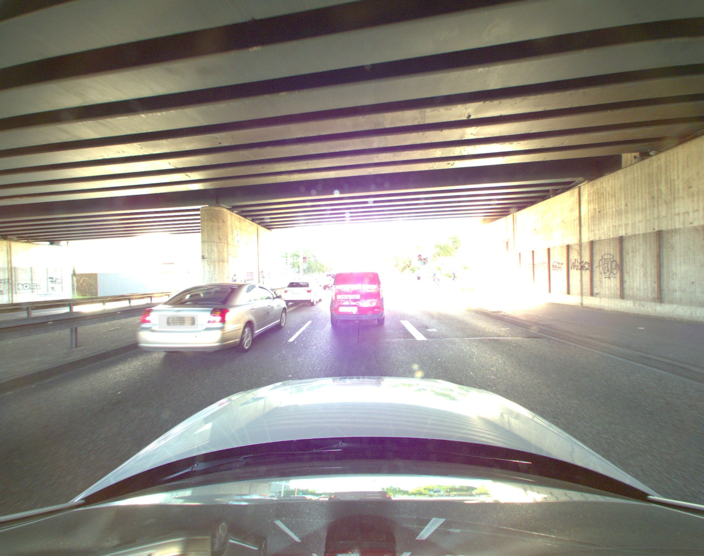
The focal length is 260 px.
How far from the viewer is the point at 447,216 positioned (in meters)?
17.7

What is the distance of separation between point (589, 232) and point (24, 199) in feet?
75.4

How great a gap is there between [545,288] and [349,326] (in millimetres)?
9761

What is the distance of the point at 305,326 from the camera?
8.29 meters

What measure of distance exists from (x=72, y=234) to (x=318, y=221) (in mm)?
19538

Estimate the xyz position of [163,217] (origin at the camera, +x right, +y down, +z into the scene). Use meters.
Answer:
(-11.64, -3.53, 15.83)

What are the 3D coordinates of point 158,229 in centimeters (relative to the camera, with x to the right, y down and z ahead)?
(-1434, -334, 1906)

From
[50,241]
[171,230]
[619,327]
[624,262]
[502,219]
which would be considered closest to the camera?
[619,327]

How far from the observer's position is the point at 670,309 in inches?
284

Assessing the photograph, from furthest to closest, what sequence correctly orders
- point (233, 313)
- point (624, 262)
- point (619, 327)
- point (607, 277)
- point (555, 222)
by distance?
point (555, 222)
point (607, 277)
point (624, 262)
point (619, 327)
point (233, 313)

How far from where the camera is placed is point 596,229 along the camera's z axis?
9407 millimetres

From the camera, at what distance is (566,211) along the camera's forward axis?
10.7 metres

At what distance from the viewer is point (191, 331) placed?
14.9 feet

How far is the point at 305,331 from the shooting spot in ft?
25.1

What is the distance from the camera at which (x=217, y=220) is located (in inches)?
484

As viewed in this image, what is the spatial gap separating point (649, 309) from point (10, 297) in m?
36.4

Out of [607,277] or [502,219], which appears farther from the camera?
[502,219]

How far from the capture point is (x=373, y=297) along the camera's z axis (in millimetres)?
7978

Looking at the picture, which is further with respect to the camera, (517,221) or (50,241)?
(50,241)

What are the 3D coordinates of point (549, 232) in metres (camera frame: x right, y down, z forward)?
(8.56, -1.92, 11.70)

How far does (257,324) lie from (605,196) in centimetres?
1183

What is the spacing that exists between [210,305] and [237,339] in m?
0.82
